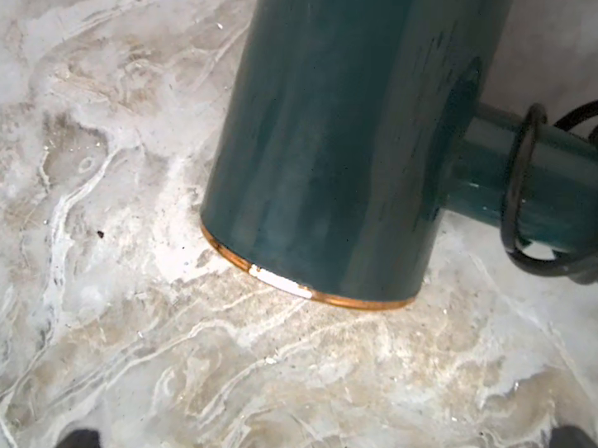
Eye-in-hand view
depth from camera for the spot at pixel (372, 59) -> 13.6cm
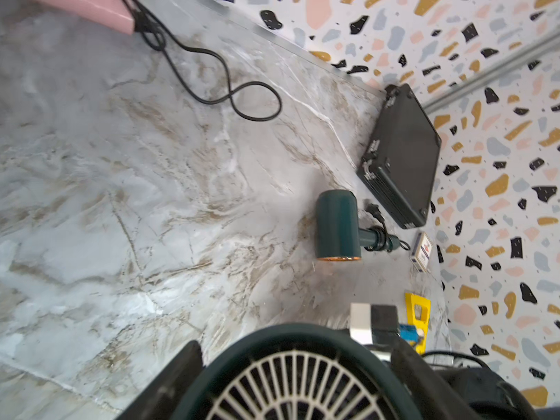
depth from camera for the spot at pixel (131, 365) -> 26.3cm
